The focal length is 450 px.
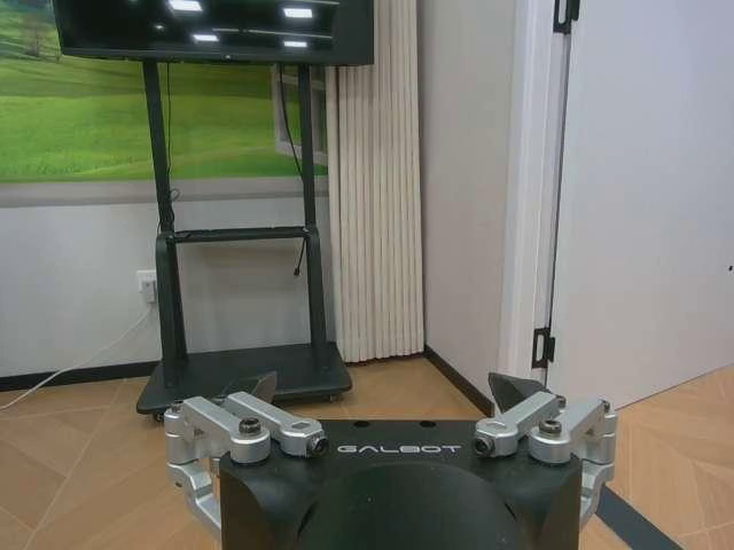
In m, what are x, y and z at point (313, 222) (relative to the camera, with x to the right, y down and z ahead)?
(-0.179, -0.213, 1.716)

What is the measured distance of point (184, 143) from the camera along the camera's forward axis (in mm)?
1679

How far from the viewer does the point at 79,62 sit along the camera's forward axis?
1.543 meters

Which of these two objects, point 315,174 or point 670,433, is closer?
point 670,433

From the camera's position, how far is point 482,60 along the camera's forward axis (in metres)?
1.327

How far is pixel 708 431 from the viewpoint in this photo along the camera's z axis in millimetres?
1348

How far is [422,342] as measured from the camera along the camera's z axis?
1.937 m

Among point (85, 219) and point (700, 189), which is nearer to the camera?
point (700, 189)

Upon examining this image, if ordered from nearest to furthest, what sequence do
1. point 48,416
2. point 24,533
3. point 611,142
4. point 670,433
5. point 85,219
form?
point 24,533 < point 611,142 < point 670,433 < point 48,416 < point 85,219

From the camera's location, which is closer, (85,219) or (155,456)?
(155,456)

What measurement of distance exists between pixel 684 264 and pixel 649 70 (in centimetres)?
65.5

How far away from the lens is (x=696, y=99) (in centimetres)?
133.1

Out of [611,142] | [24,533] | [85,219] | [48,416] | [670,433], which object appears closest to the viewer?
[24,533]

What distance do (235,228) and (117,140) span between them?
51.9 centimetres

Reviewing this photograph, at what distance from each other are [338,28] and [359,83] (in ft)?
0.702

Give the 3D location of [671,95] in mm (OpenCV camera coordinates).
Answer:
(894, -528, 1277)

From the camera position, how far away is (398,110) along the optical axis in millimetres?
1703

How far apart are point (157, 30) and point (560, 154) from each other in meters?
1.247

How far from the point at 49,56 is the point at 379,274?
1388 millimetres

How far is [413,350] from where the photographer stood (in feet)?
6.337

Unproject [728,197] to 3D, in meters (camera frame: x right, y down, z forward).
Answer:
(1.259, -0.278, 1.520)

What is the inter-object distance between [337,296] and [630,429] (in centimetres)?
109.6

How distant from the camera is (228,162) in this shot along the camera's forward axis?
173.2 cm
